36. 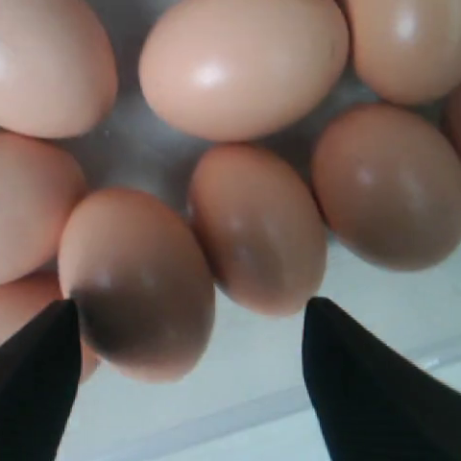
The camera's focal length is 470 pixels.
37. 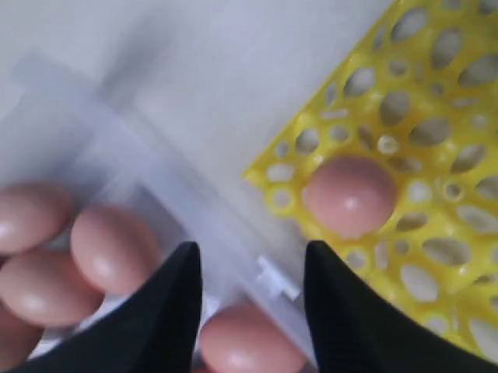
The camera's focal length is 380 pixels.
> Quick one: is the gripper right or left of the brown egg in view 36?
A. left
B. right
A. left
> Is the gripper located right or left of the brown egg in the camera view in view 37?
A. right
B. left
A. right
